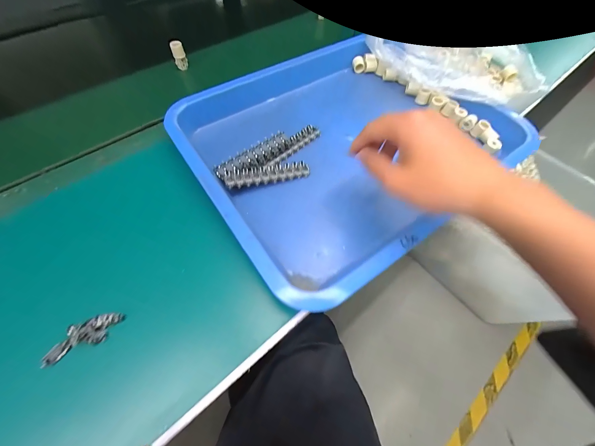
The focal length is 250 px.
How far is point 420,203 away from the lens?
0.206 metres

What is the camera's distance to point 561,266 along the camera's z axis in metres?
0.172

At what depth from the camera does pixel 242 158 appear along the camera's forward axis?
12.88 inches

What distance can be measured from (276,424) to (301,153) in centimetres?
33.6

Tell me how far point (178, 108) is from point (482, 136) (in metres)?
0.444

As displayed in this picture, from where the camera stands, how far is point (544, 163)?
91.0cm

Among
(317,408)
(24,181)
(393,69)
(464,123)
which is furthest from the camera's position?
(393,69)

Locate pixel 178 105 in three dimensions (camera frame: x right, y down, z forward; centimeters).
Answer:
(-16.3, -16.0, 34.5)

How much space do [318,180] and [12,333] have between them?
19.89 inches

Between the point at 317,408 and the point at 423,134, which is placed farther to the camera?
the point at 317,408

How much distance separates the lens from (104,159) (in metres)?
0.344

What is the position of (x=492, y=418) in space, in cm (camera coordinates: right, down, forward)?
(67.4, 67.6, 86.9)

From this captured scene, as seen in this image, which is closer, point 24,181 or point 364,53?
point 24,181

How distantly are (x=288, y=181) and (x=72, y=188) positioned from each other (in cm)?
26.4

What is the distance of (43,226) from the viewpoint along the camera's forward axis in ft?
1.001

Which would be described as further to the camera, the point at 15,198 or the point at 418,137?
the point at 15,198

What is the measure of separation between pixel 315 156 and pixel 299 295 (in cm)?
19.6

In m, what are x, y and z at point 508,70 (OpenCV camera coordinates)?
(0.371, -0.268, 0.442)

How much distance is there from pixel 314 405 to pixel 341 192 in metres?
0.254

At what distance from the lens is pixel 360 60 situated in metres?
0.450

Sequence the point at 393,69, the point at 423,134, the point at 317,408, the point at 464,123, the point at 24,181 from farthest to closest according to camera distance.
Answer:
the point at 393,69
the point at 464,123
the point at 24,181
the point at 317,408
the point at 423,134

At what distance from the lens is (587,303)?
0.169m

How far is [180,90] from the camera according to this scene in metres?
0.479
